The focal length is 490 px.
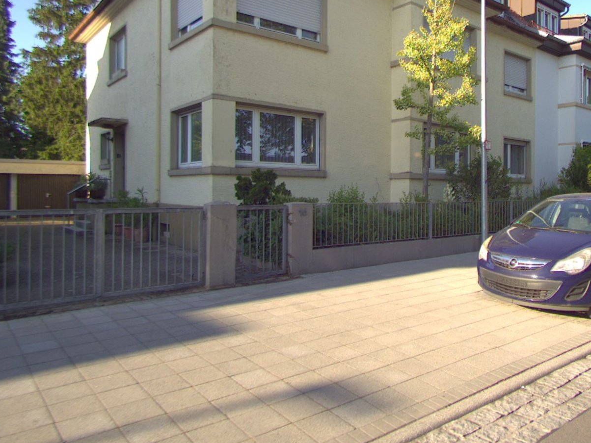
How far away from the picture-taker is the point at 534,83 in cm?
1746

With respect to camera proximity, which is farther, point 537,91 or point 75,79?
point 75,79

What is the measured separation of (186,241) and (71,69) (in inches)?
1263

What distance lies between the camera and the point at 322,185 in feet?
39.6

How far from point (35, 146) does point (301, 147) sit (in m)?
25.8

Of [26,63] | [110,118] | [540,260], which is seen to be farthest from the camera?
[26,63]

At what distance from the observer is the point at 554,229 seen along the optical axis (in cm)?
594

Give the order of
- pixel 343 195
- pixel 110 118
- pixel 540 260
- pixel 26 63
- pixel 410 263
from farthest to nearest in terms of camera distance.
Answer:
pixel 26 63, pixel 110 118, pixel 343 195, pixel 410 263, pixel 540 260

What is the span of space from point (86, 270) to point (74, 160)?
22.1m

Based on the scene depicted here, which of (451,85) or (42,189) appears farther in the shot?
(42,189)

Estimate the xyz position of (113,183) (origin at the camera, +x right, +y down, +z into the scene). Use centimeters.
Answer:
(-582, -121, 1641)

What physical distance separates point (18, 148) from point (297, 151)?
33.7m

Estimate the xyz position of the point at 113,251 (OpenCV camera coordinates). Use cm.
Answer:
(-380, 59, 1085)

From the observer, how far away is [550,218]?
255 inches

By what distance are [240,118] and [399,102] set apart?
370 centimetres

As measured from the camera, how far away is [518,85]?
58.0 ft

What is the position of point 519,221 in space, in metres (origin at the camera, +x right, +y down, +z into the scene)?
(3.22, 0.00, 6.74)

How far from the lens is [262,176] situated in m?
9.01

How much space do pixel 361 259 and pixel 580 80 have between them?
49.7 ft

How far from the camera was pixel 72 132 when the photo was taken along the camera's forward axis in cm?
3221

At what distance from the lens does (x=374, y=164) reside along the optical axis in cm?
1299

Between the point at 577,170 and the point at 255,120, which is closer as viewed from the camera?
the point at 255,120

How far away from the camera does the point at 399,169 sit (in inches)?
519
